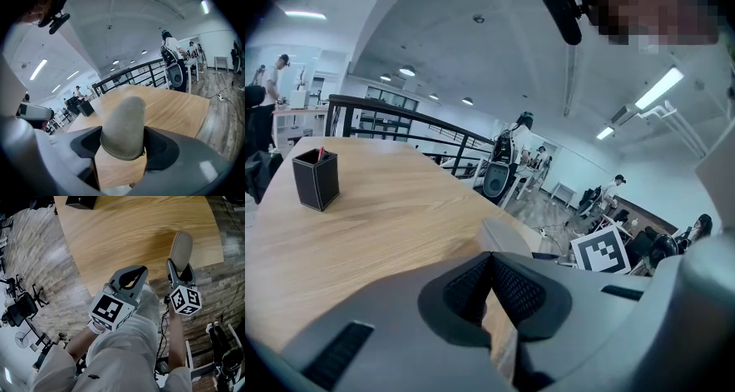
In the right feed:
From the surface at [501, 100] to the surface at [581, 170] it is 456cm.
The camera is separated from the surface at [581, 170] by 436cm.
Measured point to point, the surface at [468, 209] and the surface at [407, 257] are 28cm apart.
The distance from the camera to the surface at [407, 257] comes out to 22cm.
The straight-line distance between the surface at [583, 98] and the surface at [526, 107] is 247cm.
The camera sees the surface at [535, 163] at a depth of 398cm.
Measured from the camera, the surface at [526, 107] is 450cm away.
